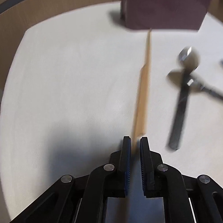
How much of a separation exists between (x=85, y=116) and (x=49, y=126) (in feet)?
0.156

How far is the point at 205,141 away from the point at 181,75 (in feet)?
0.321

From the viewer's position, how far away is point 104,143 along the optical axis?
140 mm

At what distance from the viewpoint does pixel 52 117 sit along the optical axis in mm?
159

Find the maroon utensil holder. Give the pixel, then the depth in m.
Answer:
(162, 7), 0.184 m

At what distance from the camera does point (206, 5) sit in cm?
16.7

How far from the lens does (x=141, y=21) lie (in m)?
0.211

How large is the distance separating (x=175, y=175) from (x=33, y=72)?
0.242 metres

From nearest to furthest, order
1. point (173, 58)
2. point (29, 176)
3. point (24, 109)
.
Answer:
point (29, 176)
point (24, 109)
point (173, 58)

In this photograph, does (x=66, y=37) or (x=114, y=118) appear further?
(x=66, y=37)

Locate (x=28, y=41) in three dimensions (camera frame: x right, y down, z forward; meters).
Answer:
(-0.218, -0.168, 0.265)

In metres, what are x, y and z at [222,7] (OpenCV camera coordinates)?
(0.472, -0.469, 0.324)

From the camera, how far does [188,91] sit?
0.159 meters

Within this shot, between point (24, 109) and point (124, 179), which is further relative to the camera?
point (24, 109)

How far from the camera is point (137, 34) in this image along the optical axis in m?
0.226

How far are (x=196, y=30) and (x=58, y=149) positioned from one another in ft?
1.163

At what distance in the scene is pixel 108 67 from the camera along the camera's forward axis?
0.189 m

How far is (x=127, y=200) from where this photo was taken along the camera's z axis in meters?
0.110
